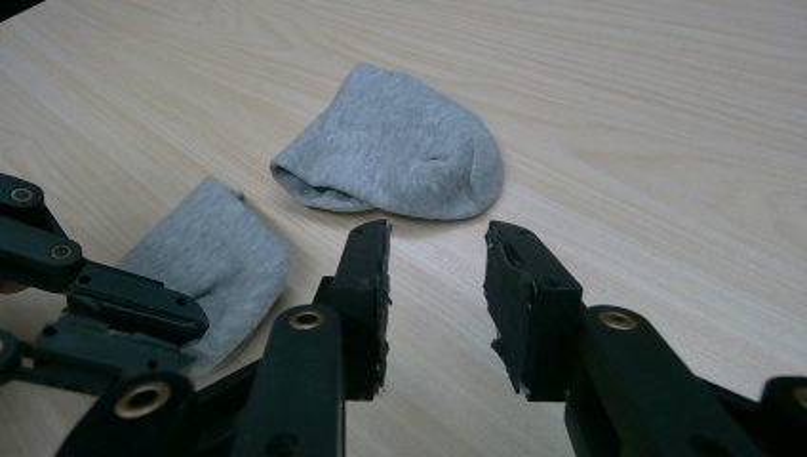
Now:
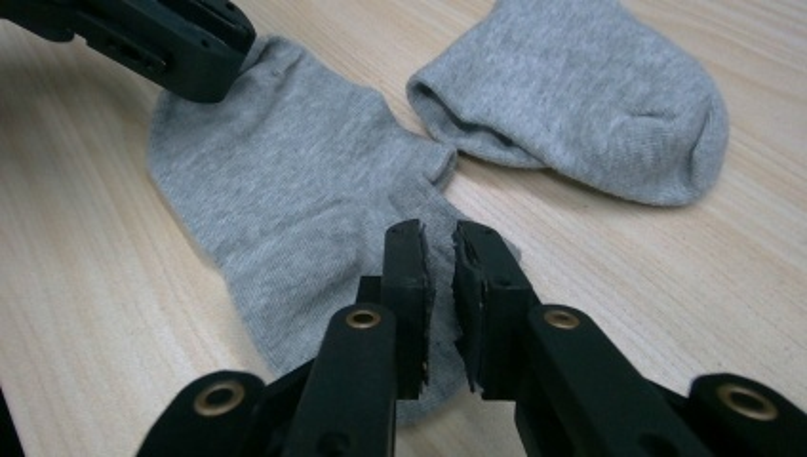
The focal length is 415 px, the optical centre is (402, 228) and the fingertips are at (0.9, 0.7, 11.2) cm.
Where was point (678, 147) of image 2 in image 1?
[455, 177]
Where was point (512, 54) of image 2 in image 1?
[347, 131]
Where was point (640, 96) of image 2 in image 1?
[428, 146]
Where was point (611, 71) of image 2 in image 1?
[409, 132]
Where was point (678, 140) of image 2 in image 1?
[453, 172]
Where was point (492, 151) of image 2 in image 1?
[335, 203]
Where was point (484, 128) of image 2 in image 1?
[328, 188]
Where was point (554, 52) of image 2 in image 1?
[374, 125]
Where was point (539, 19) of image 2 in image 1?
[363, 104]
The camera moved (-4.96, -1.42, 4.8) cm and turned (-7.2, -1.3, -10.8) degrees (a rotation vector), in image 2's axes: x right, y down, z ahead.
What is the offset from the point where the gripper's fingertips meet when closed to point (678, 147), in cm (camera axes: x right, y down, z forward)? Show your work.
In image 1: (455, 177)
Lens distortion: small
Without the rotation = (455, 177) rotated by (7.2, 1.3, 10.8) degrees = (480, 135)
Disparity in x = 480 - 678 = -198 px
Pixels from centre = 480 - 402 = 78 px
Depth = (focal length * move right - pixels from centre * move ahead) / disparity = (415 * (-4.96) - 78 * 4.8) / (-198) = (-2058.4 - 374.4) / (-198) = -2432.8 / (-198) = 12.3 cm
Right of the camera = (x - centre x) * depth / focal length = (678 - 402) * 12.3 / 415 = 8.2 cm
Down from the camera = (y - centre y) * depth / focal length = (147 - 228) * 12.3 / 415 = -2.4 cm
From the fingertips = (right, down, depth) - fingertips = (8.2, -2.4, 12.3) - (0.9, 0.7, 11.2) = (7.3, -3.1, 1.1) cm
Is that point where the fingertips would close? no
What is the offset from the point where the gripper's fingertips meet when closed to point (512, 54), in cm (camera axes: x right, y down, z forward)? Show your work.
In image 1: (347, 131)
Lens distortion: small
Without the rotation = (347, 131) rotated by (7.2, 1.3, 10.8) degrees = (379, 66)
Disparity in x = 379 - 512 = -133 px
Pixels from centre = 379 - 402 = -23 px
Depth = (focal length * move right - pixels from centre * move ahead) / disparity = (415 * (-4.96) - (-23) * 4.8) / (-133) = (-2058.4 - (-110.4)) / (-133) = -1948 / (-133) = 14.6 cm
Right of the camera = (x - centre x) * depth / focal length = (512 - 402) * 14.6 / 415 = 3.9 cm
Down from the camera = (y - centre y) * depth / focal length = (54 - 228) * 14.6 / 415 = -6.1 cm
From the fingertips = (right, down, depth) - fingertips = (3.9, -6.1, 14.6) - (0.9, 0.7, 11.2) = (3.0, -6.8, 3.4) cm
Is that point where the fingertips would close? no
